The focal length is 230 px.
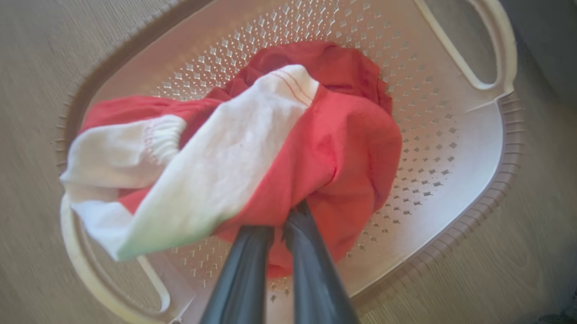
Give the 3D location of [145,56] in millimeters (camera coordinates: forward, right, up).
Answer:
(147, -97, 71)

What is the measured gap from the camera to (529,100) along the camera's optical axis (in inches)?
12.69

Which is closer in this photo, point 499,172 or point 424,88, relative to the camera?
point 499,172

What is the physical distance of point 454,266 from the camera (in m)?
0.31

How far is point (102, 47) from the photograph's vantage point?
29.2cm

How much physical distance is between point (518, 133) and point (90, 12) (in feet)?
1.62

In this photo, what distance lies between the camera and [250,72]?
214 mm

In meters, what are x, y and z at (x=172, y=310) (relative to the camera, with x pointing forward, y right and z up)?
(0.162, -0.084, -0.109)

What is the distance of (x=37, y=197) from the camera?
0.29m

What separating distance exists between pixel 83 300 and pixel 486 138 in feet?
1.61

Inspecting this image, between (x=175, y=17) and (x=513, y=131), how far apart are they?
23.8 cm

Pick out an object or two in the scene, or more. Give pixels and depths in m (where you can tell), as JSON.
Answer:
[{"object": "white handle", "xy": [506, 46], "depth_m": 0.129}, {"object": "broad white trim band", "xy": [223, 157]}, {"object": "basket", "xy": [452, 149], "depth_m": 0.194}, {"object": "clothing", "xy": [343, 149]}]

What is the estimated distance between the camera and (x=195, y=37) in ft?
0.53

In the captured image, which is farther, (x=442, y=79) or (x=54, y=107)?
(x=54, y=107)

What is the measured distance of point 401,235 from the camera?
0.625 feet

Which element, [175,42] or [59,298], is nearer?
[175,42]

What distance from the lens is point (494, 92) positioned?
14.9cm

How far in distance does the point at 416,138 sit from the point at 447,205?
7.8cm
